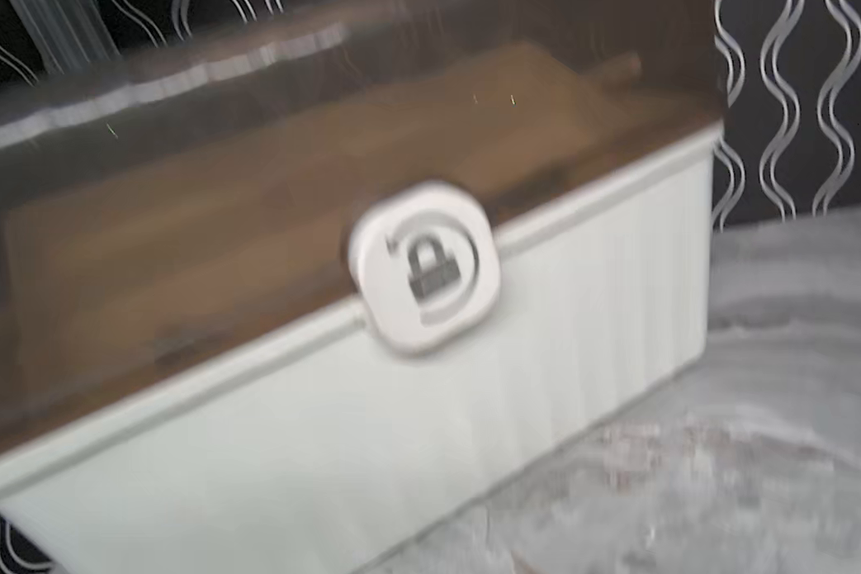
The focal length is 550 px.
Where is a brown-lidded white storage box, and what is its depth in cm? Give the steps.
Pixel: (306, 344)
Edge pixels: (214, 32), (371, 561)
Size in the image = √((371 - 214)² + (561 - 32)²) = 552 px
Actual size ≈ 20.5 cm
Distance = focal length · actual size / size in the image = 550 · 20.5 / 552 = 20.4 cm
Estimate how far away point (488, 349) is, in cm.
23.2
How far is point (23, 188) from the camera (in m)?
0.14
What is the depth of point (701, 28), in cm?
22.5
